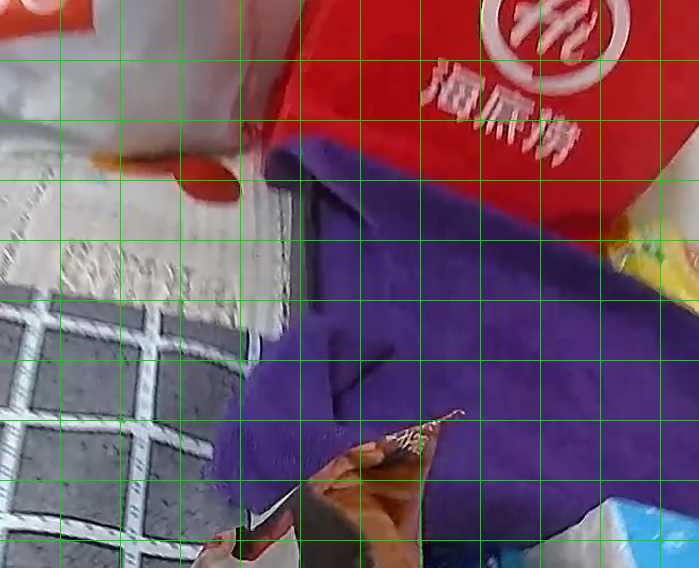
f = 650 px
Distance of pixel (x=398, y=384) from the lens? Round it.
0.27 m.
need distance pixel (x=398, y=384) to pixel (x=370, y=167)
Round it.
0.14 m.
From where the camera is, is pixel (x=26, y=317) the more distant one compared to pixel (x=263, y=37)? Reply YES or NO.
NO.
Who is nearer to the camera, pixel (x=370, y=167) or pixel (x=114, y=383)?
Pixel (x=114, y=383).
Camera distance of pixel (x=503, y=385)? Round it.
0.31 m.
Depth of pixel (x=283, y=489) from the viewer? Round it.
0.20 m.
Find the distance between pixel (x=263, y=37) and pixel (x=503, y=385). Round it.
0.26 m.
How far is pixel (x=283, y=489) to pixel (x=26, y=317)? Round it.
0.11 m.
